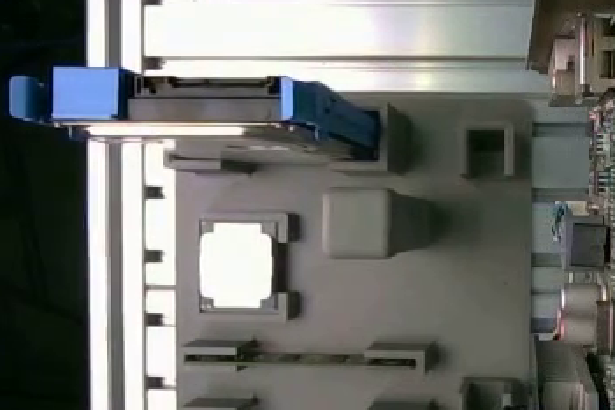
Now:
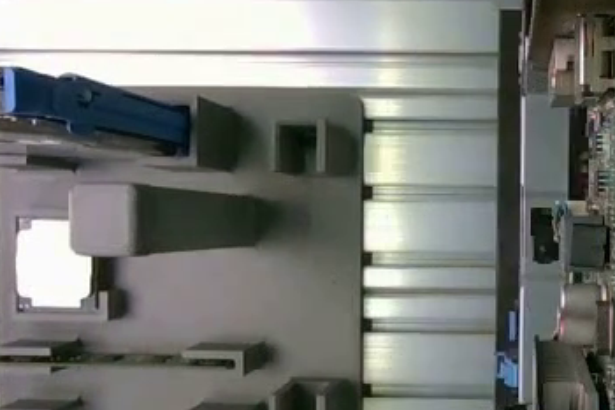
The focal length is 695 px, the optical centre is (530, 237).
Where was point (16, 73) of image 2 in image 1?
[294, 82]
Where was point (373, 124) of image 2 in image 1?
[539, 128]
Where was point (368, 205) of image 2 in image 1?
[535, 207]
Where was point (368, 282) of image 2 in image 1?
[536, 283]
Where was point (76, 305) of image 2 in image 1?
[256, 306]
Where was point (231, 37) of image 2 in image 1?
[401, 43]
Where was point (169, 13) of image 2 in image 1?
[340, 19]
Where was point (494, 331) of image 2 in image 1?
out of view
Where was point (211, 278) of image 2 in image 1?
[383, 280]
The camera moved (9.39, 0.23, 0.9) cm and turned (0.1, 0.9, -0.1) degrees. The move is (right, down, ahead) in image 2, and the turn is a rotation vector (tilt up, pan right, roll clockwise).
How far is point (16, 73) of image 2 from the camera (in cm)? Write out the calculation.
Same point in image 1: (294, 82)
Lens distortion: too large to triangulate
Estimated depth ≈ 24.8 cm
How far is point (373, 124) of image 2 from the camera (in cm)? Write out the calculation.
Same point in image 1: (539, 128)
Lens distortion: small
With the camera's turn undone = (539, 128) rotated by (-0.1, -0.9, 0.1) degrees = (528, 129)
Shift in x = 528 - 373 = 155 px
Pixels from centre = 528 - 530 = -2 px
Depth = (focal length * move right - pixels from centre * move ahead) / shift = (695 * 9.39 - (-2) * 0.9) / 155 = (6526.05 - (-1.8)) / 155 = 6527.85 / 155 = 42.1 cm
